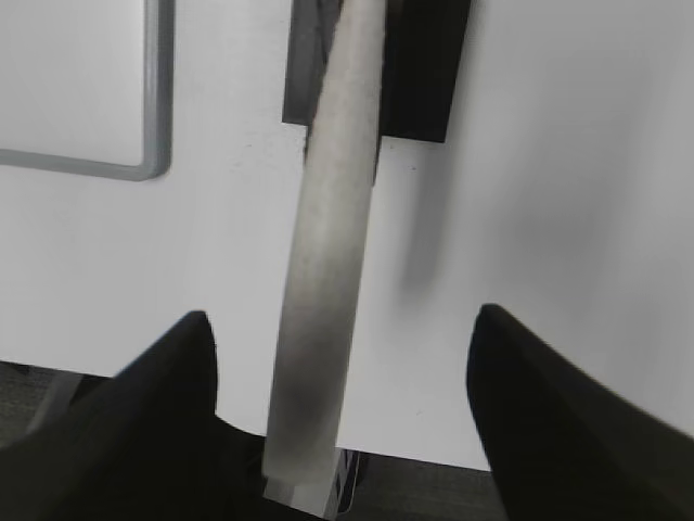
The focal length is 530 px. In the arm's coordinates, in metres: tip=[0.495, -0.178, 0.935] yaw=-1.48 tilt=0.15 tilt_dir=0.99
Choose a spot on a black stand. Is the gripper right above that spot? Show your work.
Black stand: at (423, 65)
Spot straight below the gripper: (347, 335)
Offset right in the image ≈ 0.021 m
Offset up in the image ≈ 0.060 m
Image right, in the arm's axes = (cos(yaw), sin(yaw)) = (cos(-1.48), sin(-1.48)) = (0.091, -0.996)
Image up, in the arm's axes = (-sin(yaw), cos(yaw)) = (0.996, 0.091)
Move = offset right · image right + offset up · image up = 0.021 · (0.091, -0.996) + 0.060 · (0.996, 0.091) = (0.062, -0.015) m
Goal = tip + move = (0.495, -0.178) + (0.062, -0.015) = (0.557, -0.193) m
Length of the move = √(0.062² + (-0.015)²) = 0.064 m
Lined up (within 0.02 m)? 0.064 ≥ 0.02, so no
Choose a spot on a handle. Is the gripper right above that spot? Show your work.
Handle: at (325, 251)
Spot straight below the gripper: (347, 335)
Offset right in the image ≈ -0.005 m
Offset up in the image ≈ 0.021 m
Image right, in the arm's axes = (cos(yaw), sin(yaw)) = (cos(-1.48), sin(-1.48)) = (0.091, -0.996)
Image up, in the arm's axes = (-sin(yaw), cos(yaw)) = (0.996, 0.091)
Move = offset right · image right + offset up · image up = -0.005 · (0.091, -0.996) + 0.021 · (0.996, 0.091) = (0.020, 0.007) m
Goal = tip + move = (0.495, -0.178) + (0.020, 0.007) = (0.515, -0.171) m
Length of the move = √(0.020² + 0.007²) = 0.021 m
Lined up (within 0.02 m)? 0.021 ≥ 0.02, so no
